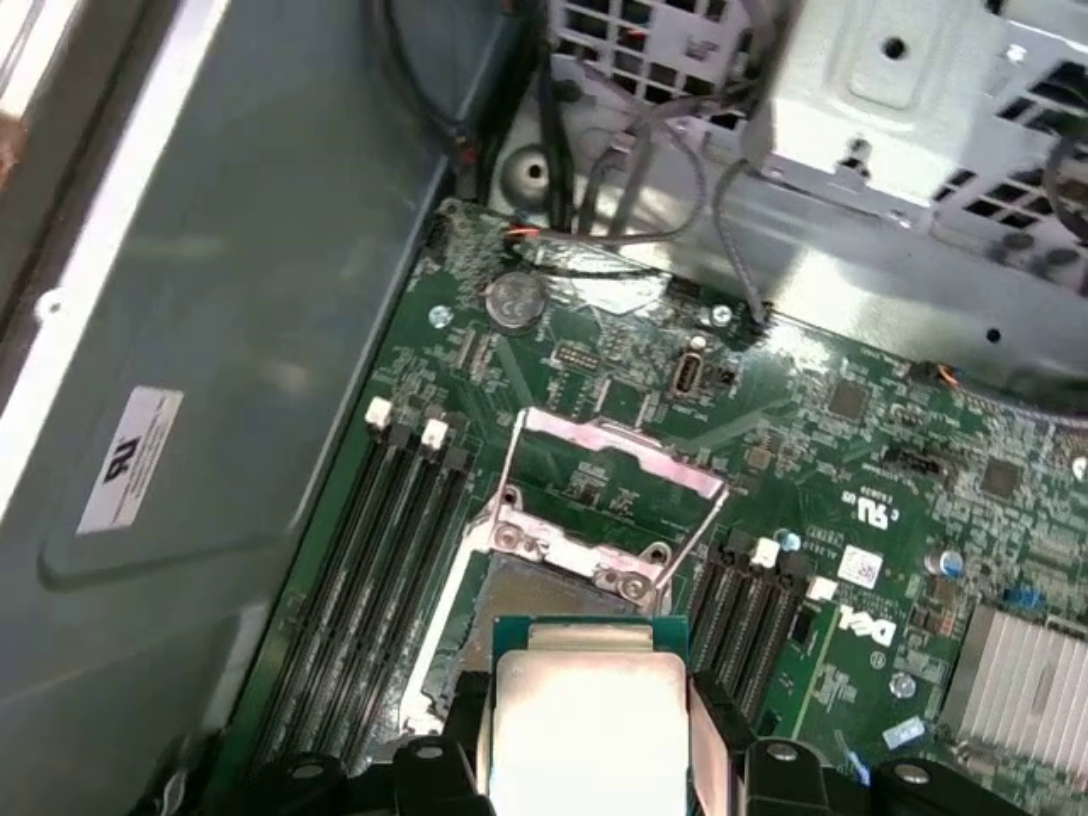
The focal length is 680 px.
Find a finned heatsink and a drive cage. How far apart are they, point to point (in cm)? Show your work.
Finned heatsink: pixel (1020, 680), depth ≈ 21.6 cm
Drive cage: pixel (884, 104), depth ≈ 16.1 cm
Offset across the image ≈ 17.7 cm
Depth offset = 21.6 − 16.1 = 5.5 cm
Distance = √(offset across the image² + depth offset²) = √(17.7² + 5.5²) = 18.5 cm
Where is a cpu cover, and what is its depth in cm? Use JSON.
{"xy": [606, 459], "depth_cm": 23.7}
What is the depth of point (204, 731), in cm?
22.7
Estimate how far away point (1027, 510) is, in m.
0.231
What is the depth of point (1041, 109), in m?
0.188
